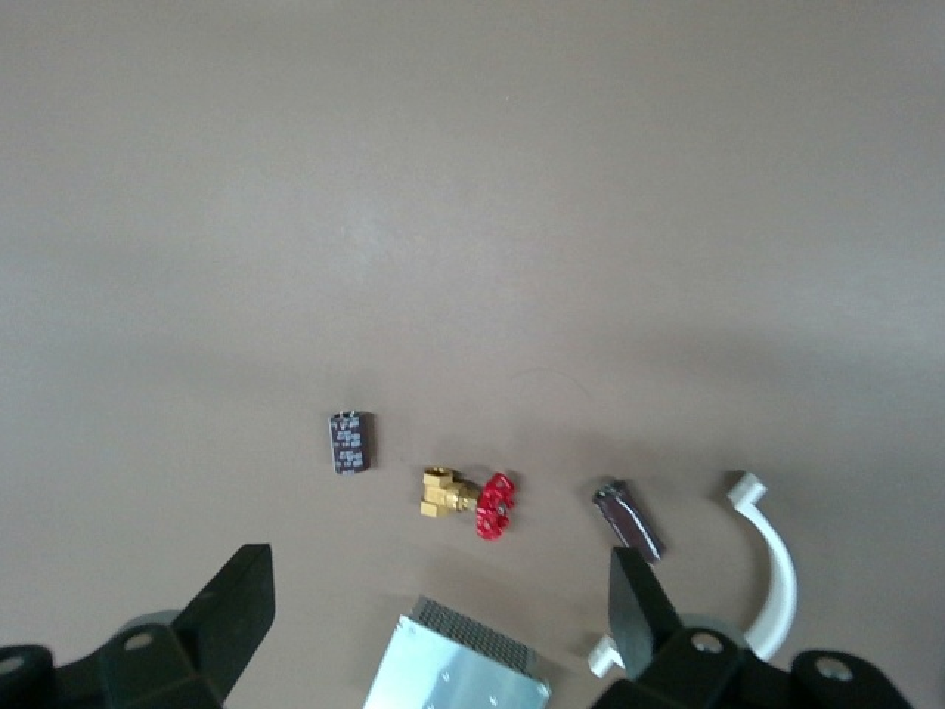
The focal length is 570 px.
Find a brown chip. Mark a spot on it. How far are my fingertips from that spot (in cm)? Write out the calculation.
Where the fingertips would meet: pixel (441, 577), depth ≈ 16.4 cm
Brown chip: pixel (628, 516), depth ≈ 43.1 cm
Forward = object depth − fingertip depth = 43.1 − 16.4 = 26.7 cm
Right of the fingertips ≈ 12.4 cm
Down from the fingertips ≈ 5.5 cm
Straight-line distance = √(forward² + right² + down²) = √(26.7² + 12.4² + 5.5²) = 29.9 cm
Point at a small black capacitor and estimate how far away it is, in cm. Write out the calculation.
Pixel: (349, 442)
Edges: (348, 411), (350, 473)
Size in pixels = √((350 − 348)² + (473 − 411)²) = 62 px
True size ≈ 5.0 cm
Distance from the camera = focal length × true size ÷ size in pixels = 570 × 5.0 ÷ 62 = 46.0 cm
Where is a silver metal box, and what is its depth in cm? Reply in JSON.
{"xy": [458, 672], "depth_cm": 45.2}
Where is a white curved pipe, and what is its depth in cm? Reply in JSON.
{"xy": [786, 582], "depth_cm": 41.7}
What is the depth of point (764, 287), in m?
0.418
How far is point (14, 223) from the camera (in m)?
0.514
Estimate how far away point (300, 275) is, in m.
0.476
